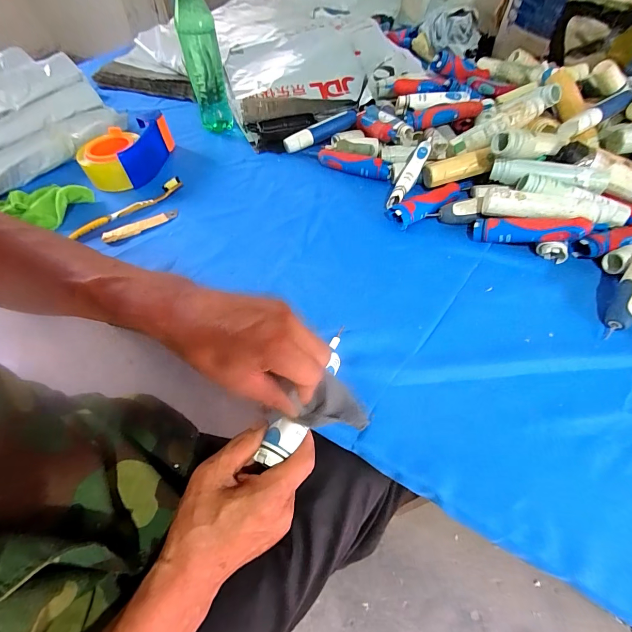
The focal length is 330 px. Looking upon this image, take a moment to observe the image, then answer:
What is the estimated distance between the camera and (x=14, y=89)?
1.810ft

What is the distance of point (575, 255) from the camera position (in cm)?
44.2

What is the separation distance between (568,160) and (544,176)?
0.063m

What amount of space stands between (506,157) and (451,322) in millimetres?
272

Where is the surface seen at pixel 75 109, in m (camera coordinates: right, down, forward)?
(-0.428, -0.367, 0.591)

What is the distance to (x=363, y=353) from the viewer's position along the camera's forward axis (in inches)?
14.26

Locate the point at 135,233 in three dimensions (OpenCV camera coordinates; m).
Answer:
(-0.263, -0.120, 0.483)

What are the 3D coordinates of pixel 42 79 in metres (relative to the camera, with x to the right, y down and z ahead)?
(-0.469, -0.404, 0.569)

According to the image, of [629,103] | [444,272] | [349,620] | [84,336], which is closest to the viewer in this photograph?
[444,272]

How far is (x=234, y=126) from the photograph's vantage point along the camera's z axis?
65.8cm

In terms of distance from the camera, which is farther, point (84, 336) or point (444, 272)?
point (84, 336)

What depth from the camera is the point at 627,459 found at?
11.70 inches

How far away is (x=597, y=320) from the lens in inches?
14.95

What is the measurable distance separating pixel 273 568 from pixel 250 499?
0.076 m

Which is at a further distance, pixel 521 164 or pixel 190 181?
pixel 190 181

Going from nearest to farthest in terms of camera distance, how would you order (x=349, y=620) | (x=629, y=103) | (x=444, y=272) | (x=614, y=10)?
(x=444, y=272) → (x=629, y=103) → (x=614, y=10) → (x=349, y=620)

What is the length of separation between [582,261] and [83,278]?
561mm

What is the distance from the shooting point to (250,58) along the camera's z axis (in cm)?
77.2

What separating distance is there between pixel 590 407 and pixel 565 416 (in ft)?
0.100

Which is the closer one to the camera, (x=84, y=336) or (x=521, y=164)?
(x=521, y=164)

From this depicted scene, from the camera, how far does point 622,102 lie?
49.0 cm

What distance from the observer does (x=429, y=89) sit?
1.924ft

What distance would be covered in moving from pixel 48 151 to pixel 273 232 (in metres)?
0.421
